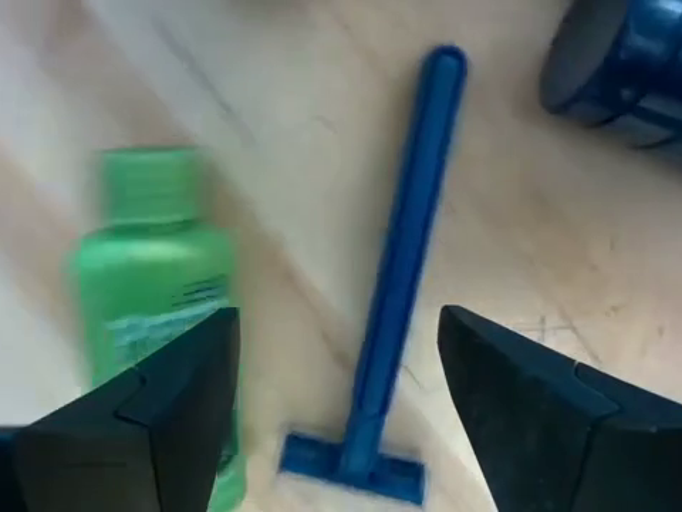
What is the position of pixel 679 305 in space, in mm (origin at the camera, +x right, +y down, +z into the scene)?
(80, 12, 115)

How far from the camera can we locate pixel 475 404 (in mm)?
100

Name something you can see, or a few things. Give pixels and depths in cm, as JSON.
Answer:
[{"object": "blue T-shaped plastic razor", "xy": [394, 297], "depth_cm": 11.3}, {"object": "bright green little bottle", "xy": [157, 320], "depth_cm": 9.8}]

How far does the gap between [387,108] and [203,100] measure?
0.144 ft

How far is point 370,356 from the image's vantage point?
4.68 inches

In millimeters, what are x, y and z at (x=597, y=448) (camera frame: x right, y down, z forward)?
(35, 27, 66)

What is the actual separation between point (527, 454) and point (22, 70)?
0.468 ft

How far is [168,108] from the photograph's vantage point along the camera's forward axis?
111 mm

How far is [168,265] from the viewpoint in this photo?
0.097m

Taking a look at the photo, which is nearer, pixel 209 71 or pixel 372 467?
pixel 209 71

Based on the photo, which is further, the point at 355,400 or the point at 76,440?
the point at 355,400

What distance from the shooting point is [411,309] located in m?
0.116

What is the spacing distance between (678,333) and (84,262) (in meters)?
0.140

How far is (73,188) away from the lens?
0.119m

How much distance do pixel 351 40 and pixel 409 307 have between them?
63mm

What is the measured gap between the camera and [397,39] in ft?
0.338

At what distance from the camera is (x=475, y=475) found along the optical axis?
13.3cm
